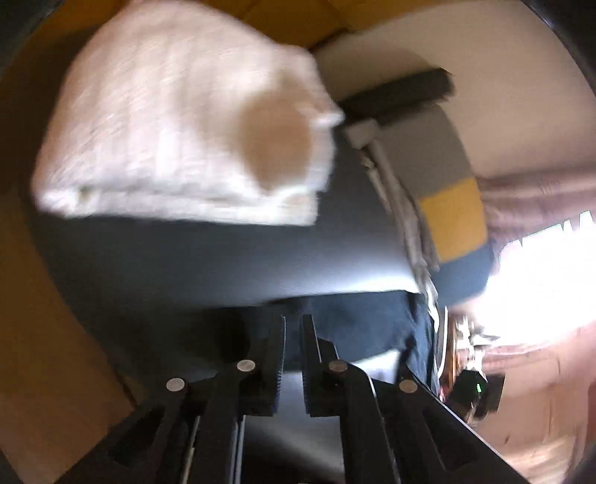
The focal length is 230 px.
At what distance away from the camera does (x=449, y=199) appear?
90.0 cm

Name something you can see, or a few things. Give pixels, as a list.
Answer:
- blown-out bright window (539, 279)
- folded white garment (178, 130)

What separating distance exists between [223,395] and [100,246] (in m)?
0.124

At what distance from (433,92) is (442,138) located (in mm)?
238

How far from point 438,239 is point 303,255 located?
1.063 m

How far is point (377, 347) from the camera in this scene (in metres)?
0.325

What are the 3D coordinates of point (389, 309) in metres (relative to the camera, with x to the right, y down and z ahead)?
(0.180, 0.094, 0.392)

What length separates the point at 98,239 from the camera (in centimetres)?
10.8

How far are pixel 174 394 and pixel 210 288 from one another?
4.27 inches

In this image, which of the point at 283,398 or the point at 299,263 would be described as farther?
the point at 299,263

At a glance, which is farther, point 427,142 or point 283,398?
point 427,142

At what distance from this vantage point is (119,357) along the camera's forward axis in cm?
10.3

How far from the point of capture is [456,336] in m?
1.397

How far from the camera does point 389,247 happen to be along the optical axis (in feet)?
1.573

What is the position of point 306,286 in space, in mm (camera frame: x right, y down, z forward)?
(14, 30, 243)

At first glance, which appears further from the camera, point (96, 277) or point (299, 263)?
point (299, 263)

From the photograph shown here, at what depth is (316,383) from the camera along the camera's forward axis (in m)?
0.076

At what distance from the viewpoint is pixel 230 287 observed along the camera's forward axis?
0.177m
